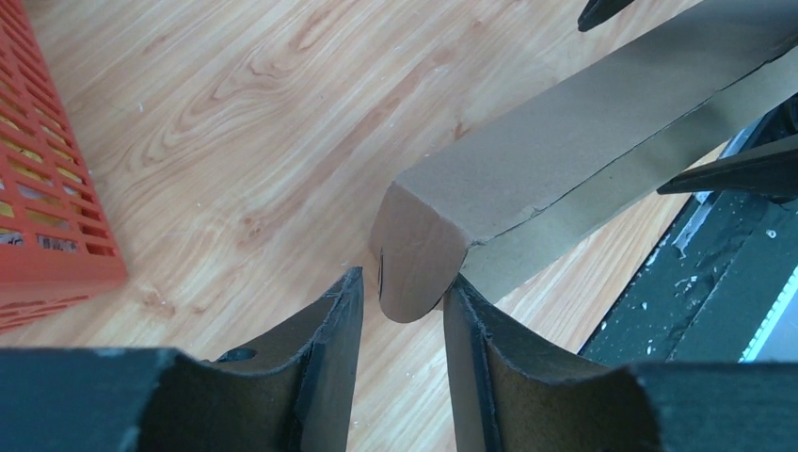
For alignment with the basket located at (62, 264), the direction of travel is left.
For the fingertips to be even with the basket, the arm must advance 4.2 cm.
